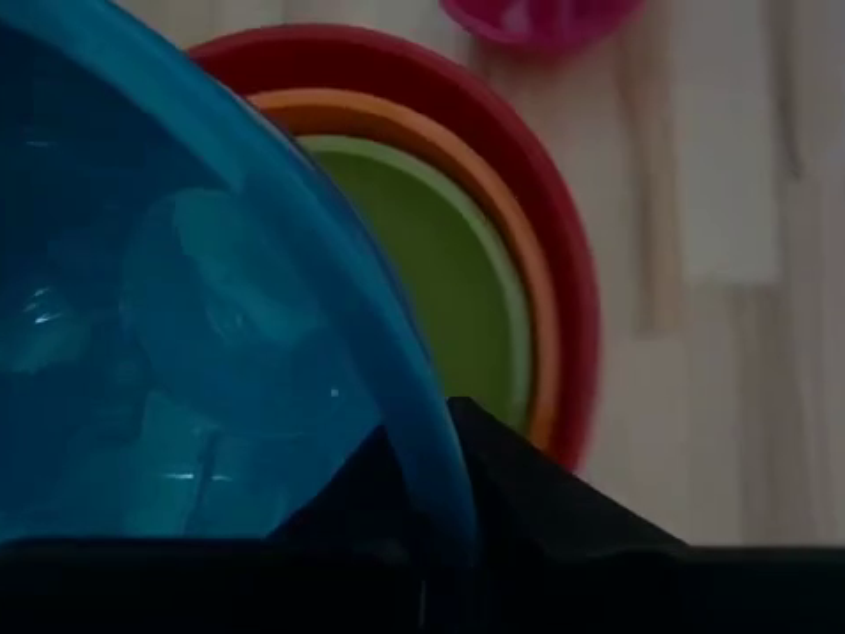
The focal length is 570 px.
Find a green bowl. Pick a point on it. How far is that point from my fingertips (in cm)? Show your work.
Where the fingertips would meet: pixel (430, 418), depth ≈ 10.9 cm
Green bowl: pixel (441, 245), depth ≈ 22.4 cm
Forward = object depth - fingertip depth = 22.4 - 10.9 = 11.5 cm
Right of the fingertips ≈ 1.6 cm
Down from the fingertips ≈ -4.8 cm
Distance = sqrt(forward^2 + right^2 + down^2) = sqrt(11.5^2 + 1.6^2 + (-4.8)^2) = 12.6 cm
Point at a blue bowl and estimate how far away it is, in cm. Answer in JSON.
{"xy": [116, 351], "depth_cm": 14.8}
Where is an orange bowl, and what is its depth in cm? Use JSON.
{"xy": [312, 112], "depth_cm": 23.7}
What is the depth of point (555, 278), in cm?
19.7
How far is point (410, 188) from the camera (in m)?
0.228
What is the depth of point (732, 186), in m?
0.279
